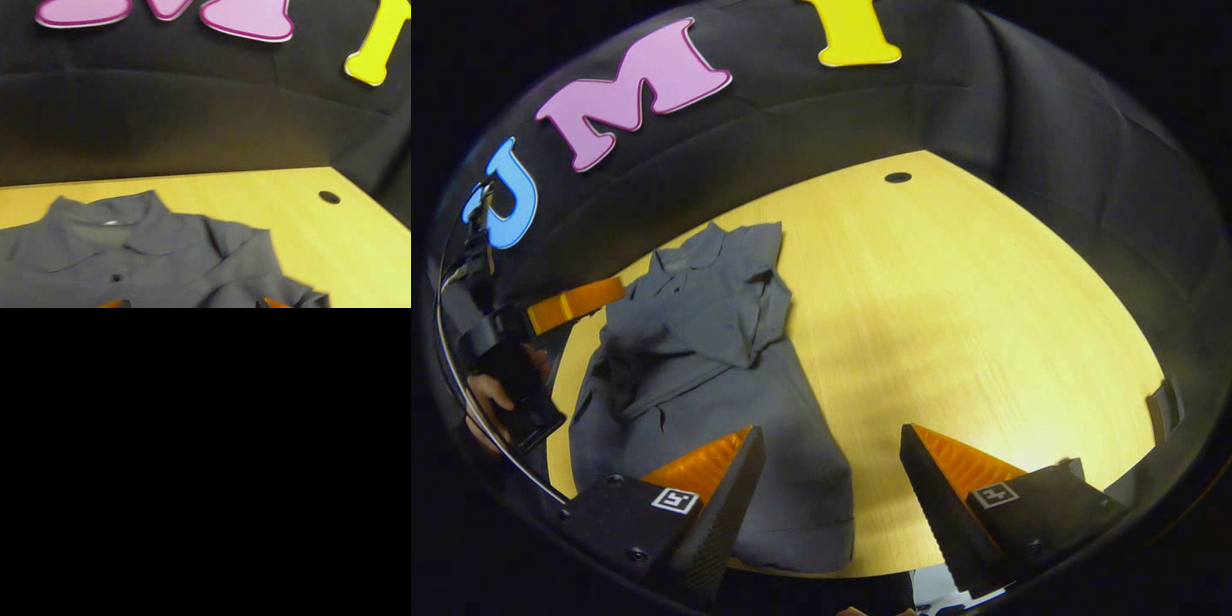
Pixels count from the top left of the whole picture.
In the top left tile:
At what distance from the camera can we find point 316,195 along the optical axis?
49.4 cm

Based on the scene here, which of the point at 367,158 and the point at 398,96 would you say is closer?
the point at 398,96

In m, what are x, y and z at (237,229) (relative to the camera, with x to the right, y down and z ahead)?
(0.047, 0.122, 0.352)

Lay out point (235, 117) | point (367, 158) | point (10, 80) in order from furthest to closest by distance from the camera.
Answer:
1. point (367, 158)
2. point (235, 117)
3. point (10, 80)

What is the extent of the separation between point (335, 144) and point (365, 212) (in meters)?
0.188

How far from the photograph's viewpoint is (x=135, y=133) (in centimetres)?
40.7

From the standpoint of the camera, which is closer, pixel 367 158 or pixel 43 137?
pixel 43 137

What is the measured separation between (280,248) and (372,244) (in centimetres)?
19.8

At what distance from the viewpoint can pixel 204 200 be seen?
439 mm

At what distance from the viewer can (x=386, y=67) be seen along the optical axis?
1.354ft

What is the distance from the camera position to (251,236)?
1.131ft

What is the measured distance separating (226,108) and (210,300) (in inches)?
12.56

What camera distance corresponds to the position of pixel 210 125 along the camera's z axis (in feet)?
1.417

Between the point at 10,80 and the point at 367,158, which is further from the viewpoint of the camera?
the point at 367,158

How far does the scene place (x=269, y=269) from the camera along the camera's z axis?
283 mm

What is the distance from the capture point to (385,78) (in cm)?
43.4

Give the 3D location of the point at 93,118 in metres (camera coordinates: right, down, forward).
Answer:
(-0.168, -0.066, 0.364)

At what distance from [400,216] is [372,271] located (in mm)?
379

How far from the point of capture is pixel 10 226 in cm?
30.8

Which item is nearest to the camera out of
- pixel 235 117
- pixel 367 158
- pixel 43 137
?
pixel 43 137

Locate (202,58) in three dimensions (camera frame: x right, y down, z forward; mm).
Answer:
(-2, -155, 342)

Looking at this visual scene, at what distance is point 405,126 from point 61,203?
0.799 m

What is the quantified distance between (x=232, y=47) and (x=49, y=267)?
1.366ft
